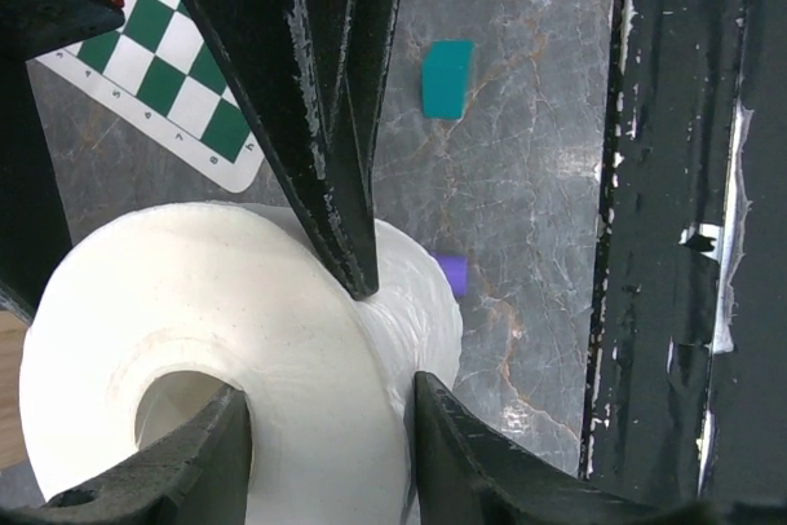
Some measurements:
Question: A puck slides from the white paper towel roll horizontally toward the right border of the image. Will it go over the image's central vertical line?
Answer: Yes.

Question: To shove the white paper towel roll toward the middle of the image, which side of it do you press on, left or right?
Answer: Left.

